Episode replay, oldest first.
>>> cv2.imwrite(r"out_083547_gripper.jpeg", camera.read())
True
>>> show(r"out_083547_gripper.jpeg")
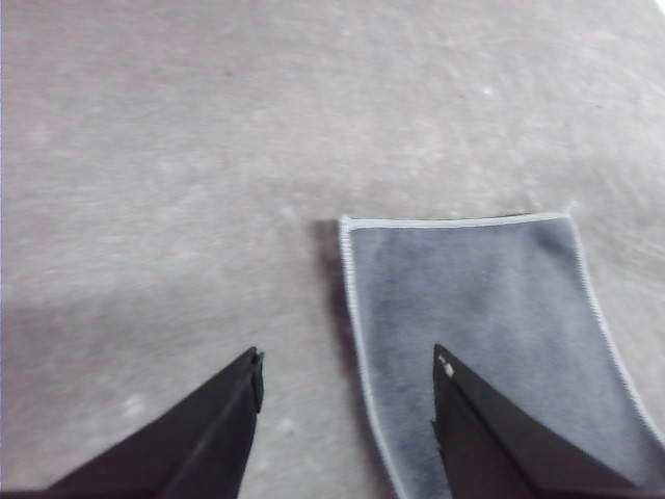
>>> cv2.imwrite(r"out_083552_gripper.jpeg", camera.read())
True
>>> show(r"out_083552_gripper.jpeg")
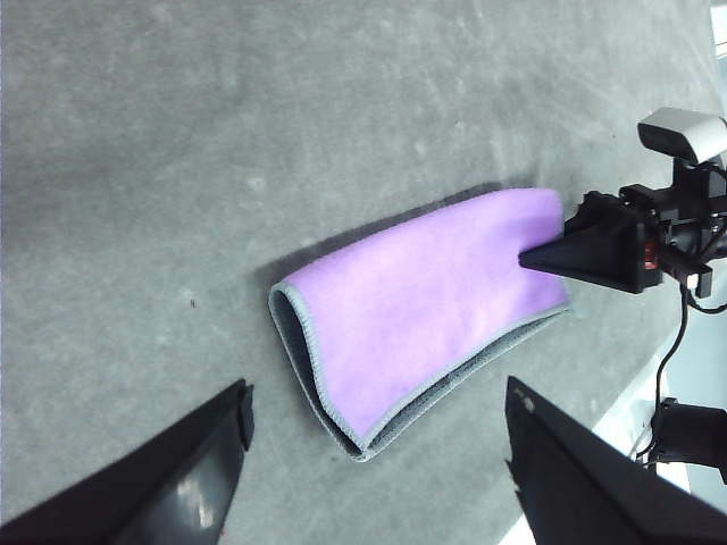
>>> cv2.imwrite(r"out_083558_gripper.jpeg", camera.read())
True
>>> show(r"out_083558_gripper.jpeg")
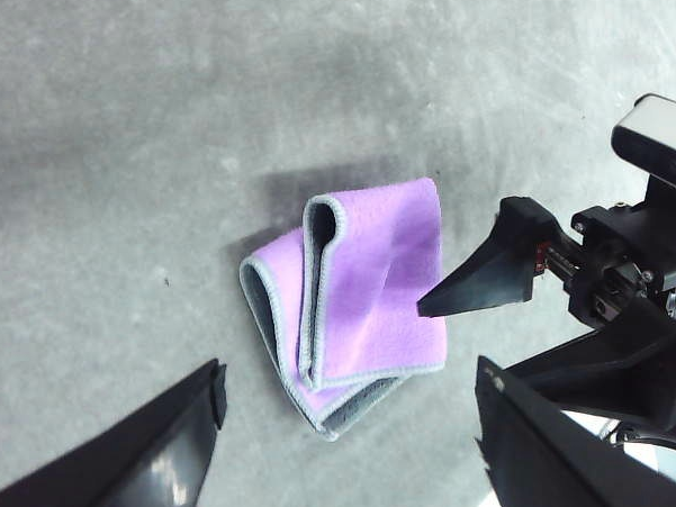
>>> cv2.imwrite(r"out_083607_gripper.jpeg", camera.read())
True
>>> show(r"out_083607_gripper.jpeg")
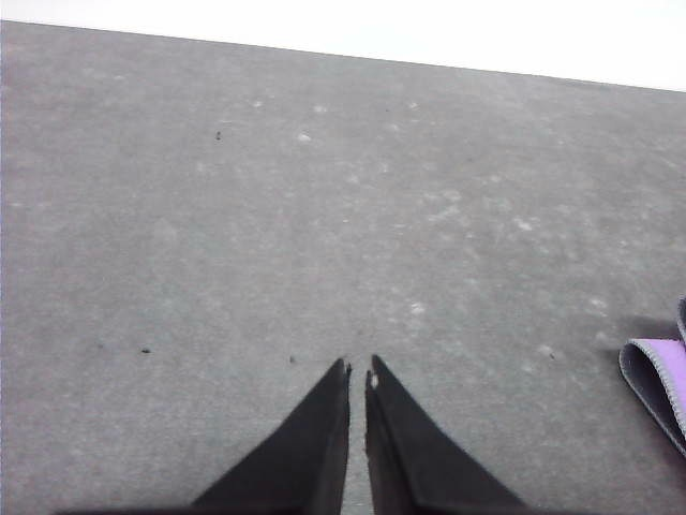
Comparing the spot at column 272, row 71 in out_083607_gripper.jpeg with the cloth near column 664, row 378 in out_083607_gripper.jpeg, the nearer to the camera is the cloth near column 664, row 378 in out_083607_gripper.jpeg.
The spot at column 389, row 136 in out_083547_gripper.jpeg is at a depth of 39.4 centimetres.
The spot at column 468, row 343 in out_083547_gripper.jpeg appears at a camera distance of 33.6 centimetres.
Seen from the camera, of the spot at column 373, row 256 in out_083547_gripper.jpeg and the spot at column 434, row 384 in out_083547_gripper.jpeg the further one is the spot at column 373, row 256 in out_083547_gripper.jpeg.
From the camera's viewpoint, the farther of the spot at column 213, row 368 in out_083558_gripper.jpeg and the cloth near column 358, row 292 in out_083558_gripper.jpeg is the cloth near column 358, row 292 in out_083558_gripper.jpeg.
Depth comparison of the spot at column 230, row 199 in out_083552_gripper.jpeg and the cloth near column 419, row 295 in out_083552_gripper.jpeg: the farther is the cloth near column 419, row 295 in out_083552_gripper.jpeg.
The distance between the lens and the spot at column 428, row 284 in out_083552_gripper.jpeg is 33.2 centimetres.
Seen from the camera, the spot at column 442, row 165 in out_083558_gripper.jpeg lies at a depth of 38.4 centimetres.
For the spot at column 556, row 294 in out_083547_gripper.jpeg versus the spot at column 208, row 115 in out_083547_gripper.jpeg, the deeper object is the spot at column 556, row 294 in out_083547_gripper.jpeg.
